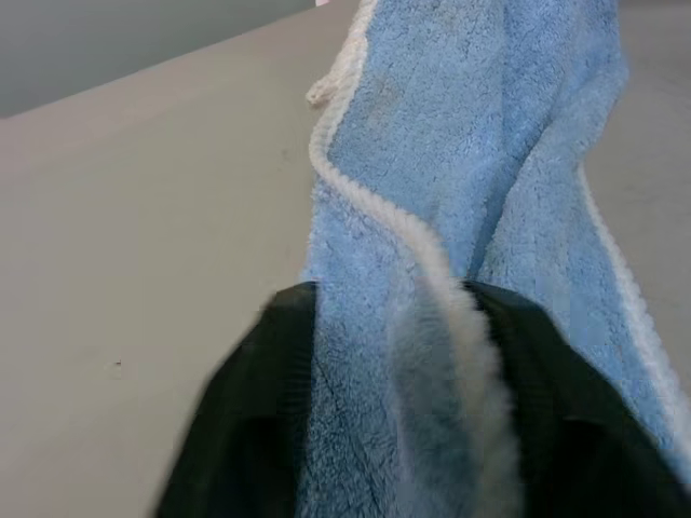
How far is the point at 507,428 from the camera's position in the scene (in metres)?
0.07

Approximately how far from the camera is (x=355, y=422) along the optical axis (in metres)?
0.09

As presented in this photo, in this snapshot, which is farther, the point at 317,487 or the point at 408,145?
the point at 408,145

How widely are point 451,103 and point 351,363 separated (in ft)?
0.30

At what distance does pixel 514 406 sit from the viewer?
66 mm

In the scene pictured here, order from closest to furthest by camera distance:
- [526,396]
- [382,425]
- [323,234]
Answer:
[526,396] < [382,425] < [323,234]

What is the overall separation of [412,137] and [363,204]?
0.102ft

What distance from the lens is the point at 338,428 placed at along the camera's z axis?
0.291 feet

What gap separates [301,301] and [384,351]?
0.03 meters

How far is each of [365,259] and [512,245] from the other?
1.54 inches

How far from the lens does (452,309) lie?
8.3cm

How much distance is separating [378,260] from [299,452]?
0.06m

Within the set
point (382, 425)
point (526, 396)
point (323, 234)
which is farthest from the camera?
point (323, 234)

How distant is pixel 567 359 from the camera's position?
0.07 metres

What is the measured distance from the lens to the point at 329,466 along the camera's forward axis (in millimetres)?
83

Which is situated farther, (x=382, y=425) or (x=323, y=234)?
(x=323, y=234)

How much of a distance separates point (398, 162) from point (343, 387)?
0.07 meters

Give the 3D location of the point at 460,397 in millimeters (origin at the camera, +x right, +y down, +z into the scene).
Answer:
(21, 25, 78)

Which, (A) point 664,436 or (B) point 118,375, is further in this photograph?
(B) point 118,375

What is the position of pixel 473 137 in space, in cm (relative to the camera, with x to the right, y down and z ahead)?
(4.0, -3.9, 13.4)

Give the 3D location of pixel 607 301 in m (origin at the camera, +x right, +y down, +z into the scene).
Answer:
(0.074, 0.012, 0.120)

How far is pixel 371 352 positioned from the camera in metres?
0.10

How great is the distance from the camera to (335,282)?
113 millimetres
